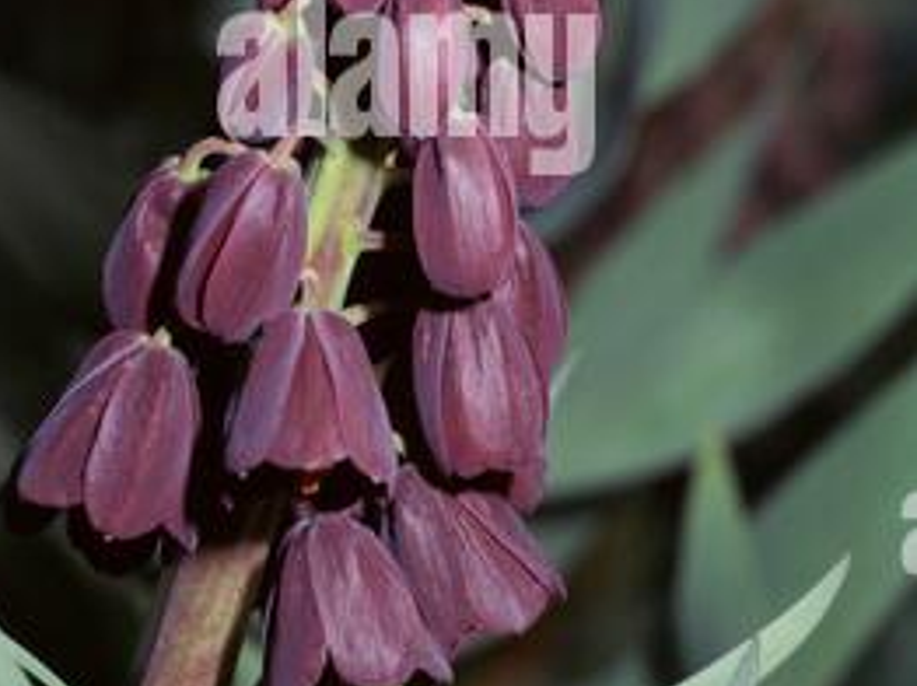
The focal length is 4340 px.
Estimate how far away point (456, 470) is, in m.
0.473
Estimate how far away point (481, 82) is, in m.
0.475
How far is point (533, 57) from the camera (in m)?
0.467
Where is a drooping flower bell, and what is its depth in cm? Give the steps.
Pixel: (477, 390)
Edge pixels: (456, 306), (502, 474)
Span in pixels = √((502 − 456)² + (474 − 306)²) = 174 px
Physical span ≈ 1.9 cm
Distance from the camera = focal length × physical span ÷ span in pixels = 4340 × 1.9 ÷ 174 = 47.4 cm
